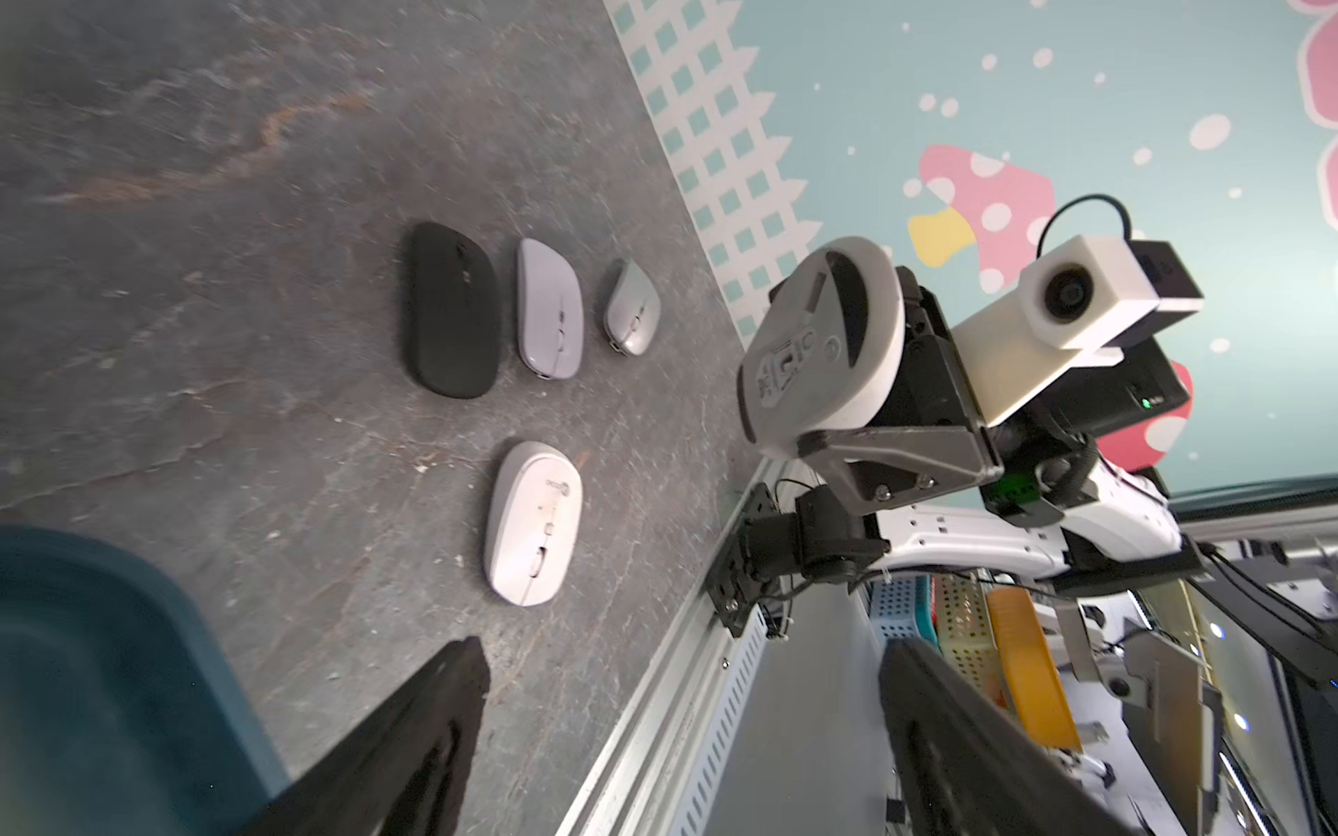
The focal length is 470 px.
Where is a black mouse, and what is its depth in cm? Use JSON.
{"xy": [457, 303], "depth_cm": 29.1}
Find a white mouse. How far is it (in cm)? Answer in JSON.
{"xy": [536, 494], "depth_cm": 29.3}
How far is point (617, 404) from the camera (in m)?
0.432
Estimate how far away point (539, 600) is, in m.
0.291
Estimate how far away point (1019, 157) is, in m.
0.569
